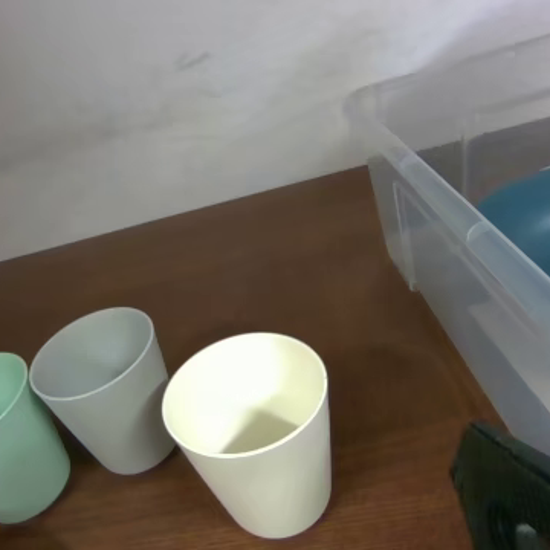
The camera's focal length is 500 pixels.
From the camera's view, which way should the gripper move to get away from the white cup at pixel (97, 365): left or right?
right
Could the gripper sweep through the whole right half of the photo and hit the white cup?
no
